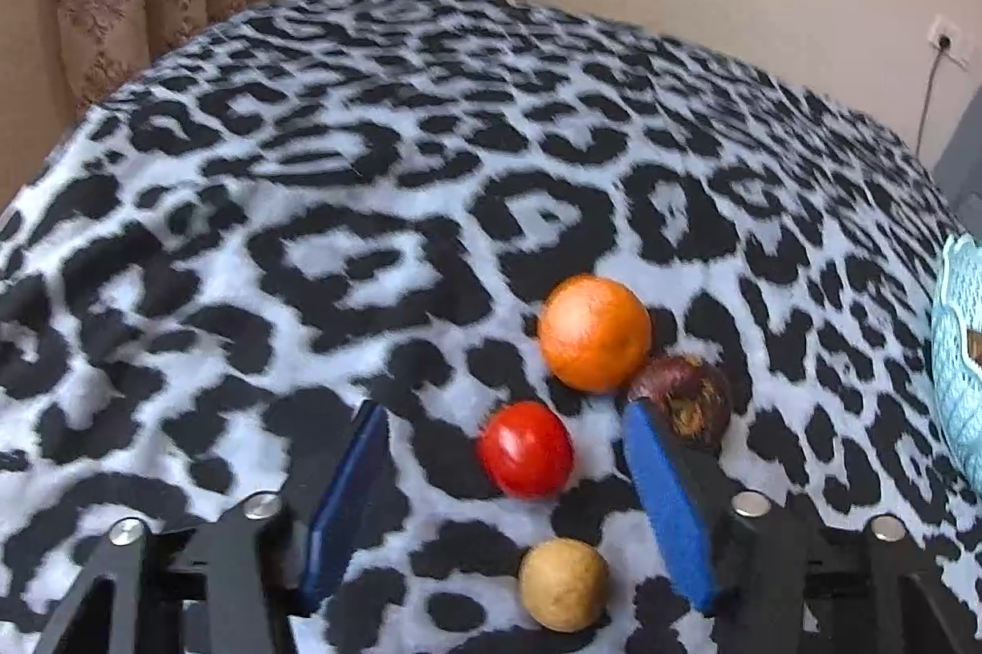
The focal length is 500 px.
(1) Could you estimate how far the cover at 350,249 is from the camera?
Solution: Approximately 19.5 centimetres
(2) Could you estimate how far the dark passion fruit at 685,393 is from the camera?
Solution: Approximately 15.0 centimetres
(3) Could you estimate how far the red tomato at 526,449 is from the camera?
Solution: Approximately 13.6 centimetres
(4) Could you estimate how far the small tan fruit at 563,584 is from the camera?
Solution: Approximately 11.1 centimetres
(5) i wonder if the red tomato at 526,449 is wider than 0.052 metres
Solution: No
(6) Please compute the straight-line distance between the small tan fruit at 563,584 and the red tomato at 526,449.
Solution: Approximately 4.1 centimetres
